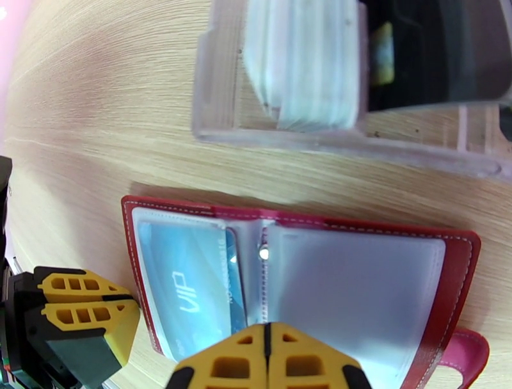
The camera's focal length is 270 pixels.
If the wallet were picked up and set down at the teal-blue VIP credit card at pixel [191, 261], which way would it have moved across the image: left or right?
left

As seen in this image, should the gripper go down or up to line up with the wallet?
up

